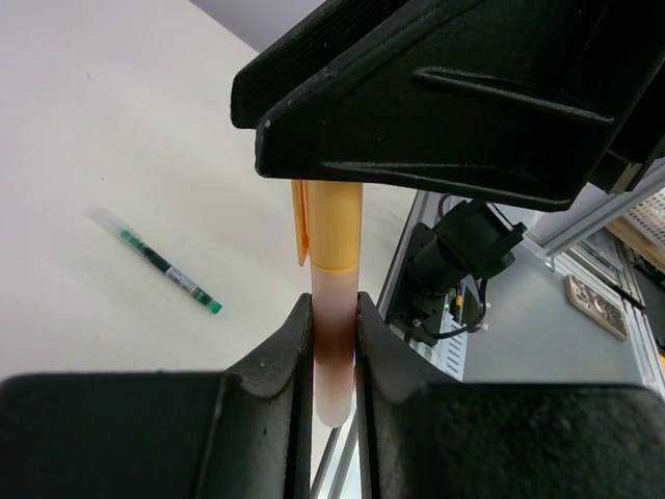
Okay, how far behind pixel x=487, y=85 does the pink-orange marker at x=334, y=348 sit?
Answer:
43mm.
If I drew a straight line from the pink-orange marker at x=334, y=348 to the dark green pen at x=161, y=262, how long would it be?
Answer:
286mm.
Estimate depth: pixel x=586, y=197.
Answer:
709mm.
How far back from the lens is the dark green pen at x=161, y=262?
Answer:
366mm.
